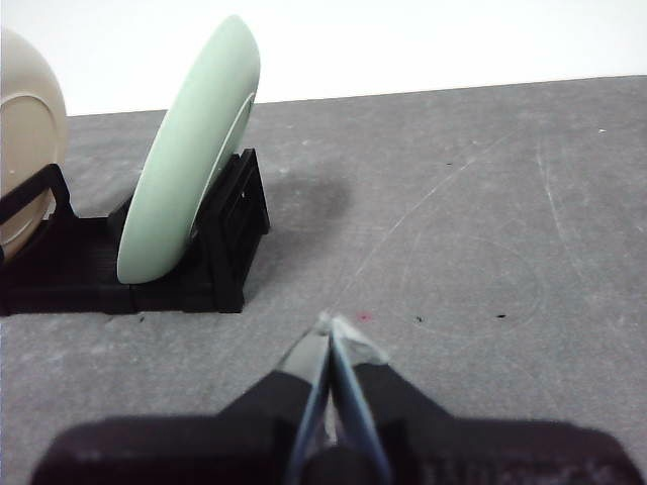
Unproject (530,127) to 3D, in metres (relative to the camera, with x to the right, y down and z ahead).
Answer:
(0.245, -0.140, 0.565)

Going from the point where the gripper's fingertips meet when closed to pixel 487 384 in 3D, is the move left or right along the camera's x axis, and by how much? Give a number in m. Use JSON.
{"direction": "right", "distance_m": 0.088}

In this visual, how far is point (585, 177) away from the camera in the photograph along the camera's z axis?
1.468 ft

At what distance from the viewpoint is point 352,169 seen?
20.32 inches

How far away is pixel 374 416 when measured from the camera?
0.259 ft

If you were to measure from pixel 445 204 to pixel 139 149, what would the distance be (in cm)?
43.0

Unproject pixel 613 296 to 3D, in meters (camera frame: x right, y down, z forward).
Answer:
(0.189, 0.037, 0.308)

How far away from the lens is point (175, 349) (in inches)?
11.94

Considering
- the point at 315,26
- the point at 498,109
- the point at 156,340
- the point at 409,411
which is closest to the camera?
the point at 409,411

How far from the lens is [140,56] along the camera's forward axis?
0.741 meters

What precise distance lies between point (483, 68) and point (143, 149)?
0.524 meters

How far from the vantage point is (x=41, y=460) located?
24.2cm

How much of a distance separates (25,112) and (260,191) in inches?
7.18

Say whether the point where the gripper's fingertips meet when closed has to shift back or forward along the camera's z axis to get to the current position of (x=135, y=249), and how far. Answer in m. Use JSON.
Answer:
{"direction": "forward", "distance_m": 0.122}

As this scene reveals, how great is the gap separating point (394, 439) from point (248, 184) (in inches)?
12.50

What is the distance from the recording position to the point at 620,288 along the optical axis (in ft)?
1.030

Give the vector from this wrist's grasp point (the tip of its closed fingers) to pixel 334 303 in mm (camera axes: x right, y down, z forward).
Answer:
(2, 19, 193)

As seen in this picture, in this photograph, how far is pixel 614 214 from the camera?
39.0cm

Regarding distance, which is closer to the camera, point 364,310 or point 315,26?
point 364,310

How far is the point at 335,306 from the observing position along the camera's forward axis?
0.325 meters

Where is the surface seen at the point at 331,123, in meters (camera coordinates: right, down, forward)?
(-0.001, -0.167, 0.645)

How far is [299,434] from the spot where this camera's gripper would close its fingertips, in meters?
0.057

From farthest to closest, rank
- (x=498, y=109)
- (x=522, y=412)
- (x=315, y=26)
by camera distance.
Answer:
1. (x=315, y=26)
2. (x=498, y=109)
3. (x=522, y=412)

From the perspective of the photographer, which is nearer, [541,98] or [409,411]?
[409,411]

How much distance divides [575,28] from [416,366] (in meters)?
0.642

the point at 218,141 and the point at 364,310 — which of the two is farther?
the point at 364,310

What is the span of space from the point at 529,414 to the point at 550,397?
17mm
